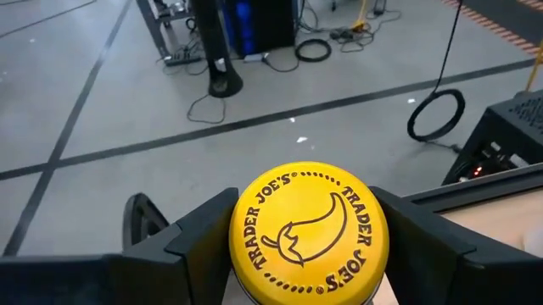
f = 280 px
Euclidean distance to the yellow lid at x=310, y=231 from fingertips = 3.3 cm
